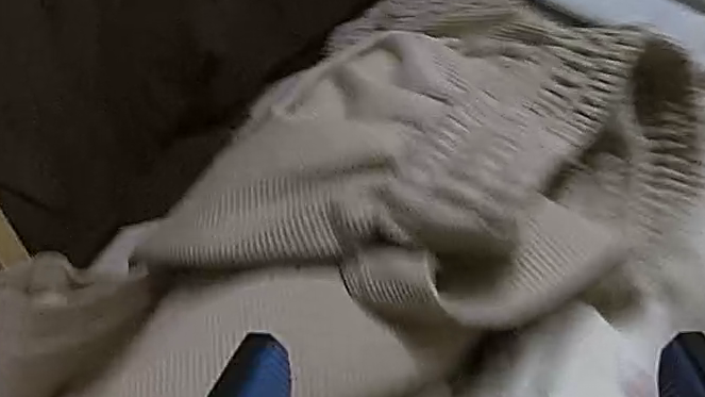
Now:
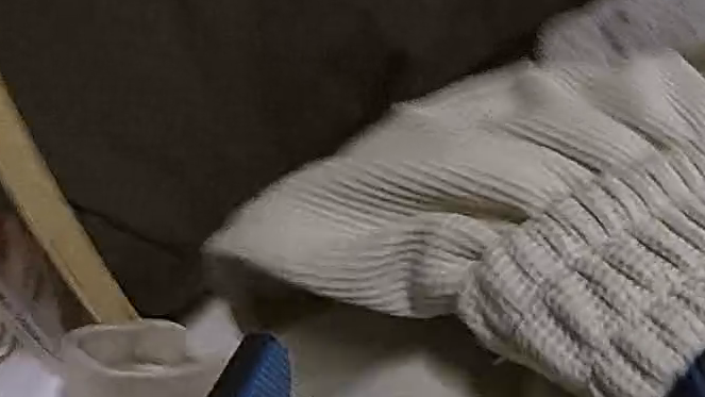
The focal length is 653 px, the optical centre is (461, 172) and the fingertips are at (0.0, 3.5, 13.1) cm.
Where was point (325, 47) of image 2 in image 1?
[154, 54]
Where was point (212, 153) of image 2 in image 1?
[85, 139]
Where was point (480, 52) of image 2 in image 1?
[278, 53]
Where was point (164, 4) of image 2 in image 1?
[38, 26]
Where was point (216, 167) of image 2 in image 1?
[89, 150]
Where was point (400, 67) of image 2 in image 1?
[213, 68]
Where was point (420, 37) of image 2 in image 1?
[226, 43]
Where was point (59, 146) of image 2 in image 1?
out of view
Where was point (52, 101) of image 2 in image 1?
out of view
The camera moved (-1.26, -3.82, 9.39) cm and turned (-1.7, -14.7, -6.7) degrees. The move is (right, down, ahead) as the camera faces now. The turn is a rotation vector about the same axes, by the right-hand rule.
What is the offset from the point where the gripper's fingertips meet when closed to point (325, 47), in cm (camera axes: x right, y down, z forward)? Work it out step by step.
Same point in image 1: (154, 54)
Lens distortion: too large to triangulate
Depth by eye ≈ 27.9 cm
Right of the camera ≈ -6.0 cm
Down from the camera ≈ -5.5 cm
Offset = (right, down, depth) - fingertips = (-6.0, -5.5, 27.9) - (0.0, 3.5, 13.1) = (-6.0, -9.0, 14.8) cm
Between the fingers? no
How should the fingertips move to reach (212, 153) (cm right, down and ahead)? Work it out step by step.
Same point in image 1: (85, 139)
Lens distortion: too large to triangulate
Depth by eye ≈ 25.4 cm
Right of the camera ≈ -10.2 cm
Down from the camera ≈ -0.8 cm
Offset = (right, down, depth) - fingertips = (-10.2, -0.8, 25.4) - (0.0, 3.5, 13.1) = (-10.2, -4.3, 12.3) cm
Between the fingers? no
